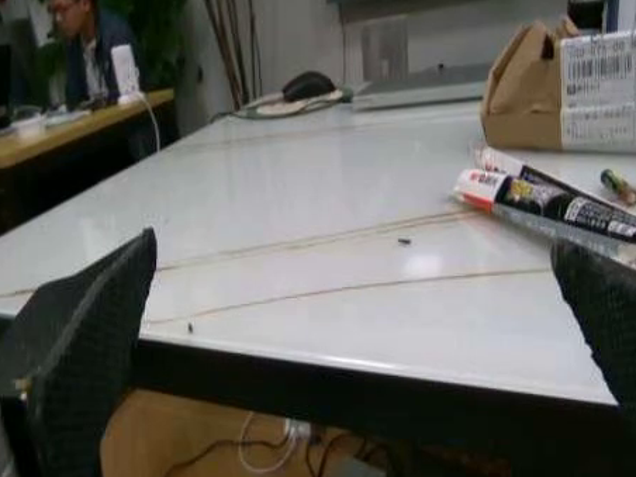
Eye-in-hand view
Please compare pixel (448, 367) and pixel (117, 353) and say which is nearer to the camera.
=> pixel (117, 353)
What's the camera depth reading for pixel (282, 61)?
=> 280.1 cm
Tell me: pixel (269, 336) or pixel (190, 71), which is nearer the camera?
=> pixel (269, 336)
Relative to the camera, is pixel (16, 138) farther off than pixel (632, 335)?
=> yep
